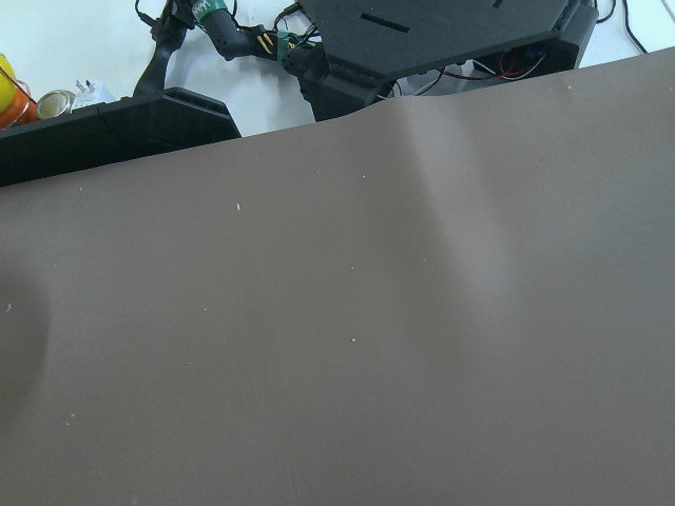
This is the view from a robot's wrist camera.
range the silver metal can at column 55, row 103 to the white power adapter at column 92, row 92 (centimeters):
5.2
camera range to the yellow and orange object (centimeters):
58.4
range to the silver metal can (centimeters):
59.4
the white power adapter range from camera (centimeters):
58.5
